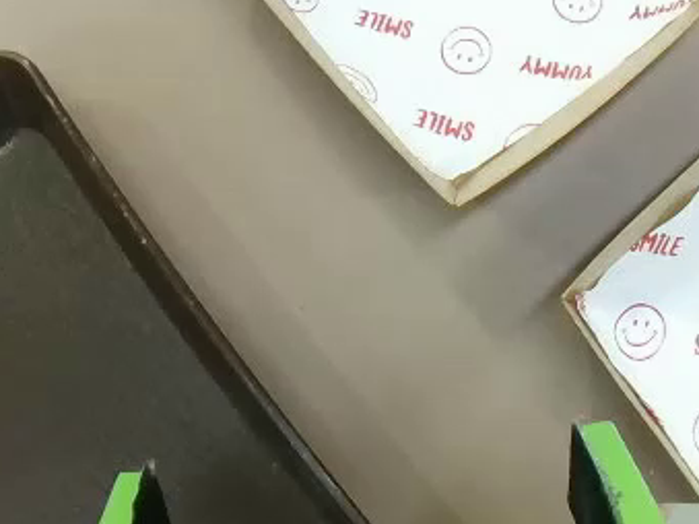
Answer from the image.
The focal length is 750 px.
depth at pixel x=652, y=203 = 0.224 m.
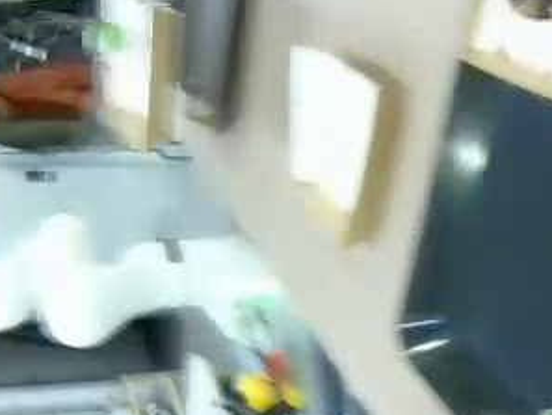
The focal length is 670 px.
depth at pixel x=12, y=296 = 0.980 m.
